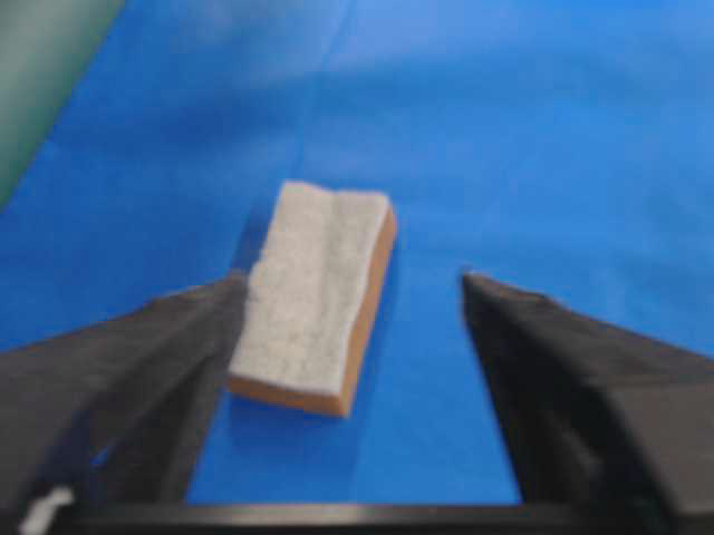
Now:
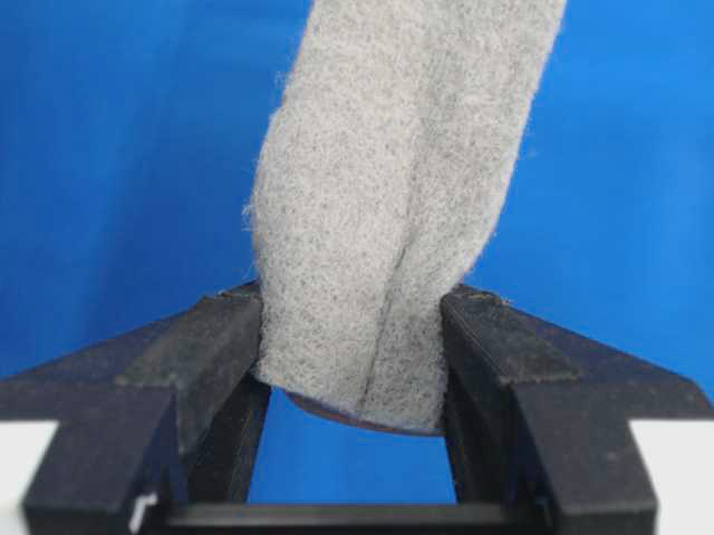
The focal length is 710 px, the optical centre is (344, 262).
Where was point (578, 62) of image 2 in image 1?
[551, 215]
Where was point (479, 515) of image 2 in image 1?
on the gripper
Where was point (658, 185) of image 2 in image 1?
[607, 290]
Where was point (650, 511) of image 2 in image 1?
on the gripper
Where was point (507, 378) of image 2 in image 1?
on the gripper
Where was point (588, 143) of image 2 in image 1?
[559, 263]
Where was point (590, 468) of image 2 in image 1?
on the gripper
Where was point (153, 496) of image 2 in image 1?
on the gripper
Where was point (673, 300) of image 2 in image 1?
hidden
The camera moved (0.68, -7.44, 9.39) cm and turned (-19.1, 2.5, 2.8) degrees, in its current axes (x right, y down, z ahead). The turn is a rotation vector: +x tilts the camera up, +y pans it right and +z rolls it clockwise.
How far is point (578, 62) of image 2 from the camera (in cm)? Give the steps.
In image 1: (551, 215)
Lens distortion: small
With the camera's turn undone = (551, 215) rotated by (19.1, -2.5, -2.8) degrees = (525, -46)
Parallax in y = -46 - 62 = -108 px
Pixels from centre = -46 - 262 = -308 px
Depth = (focal length * move down - pixels from centre * move ahead) / parallax = (710 * (-7.44) - (-308) * 9.39) / (-108) = (-5282.4 - (-2892.12)) / (-108) = -2390.28 / (-108) = 22.1 cm
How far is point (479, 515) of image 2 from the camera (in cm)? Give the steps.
In image 1: it moves with the camera, so can't triangulate
Estimated depth ≈ 8.4 cm
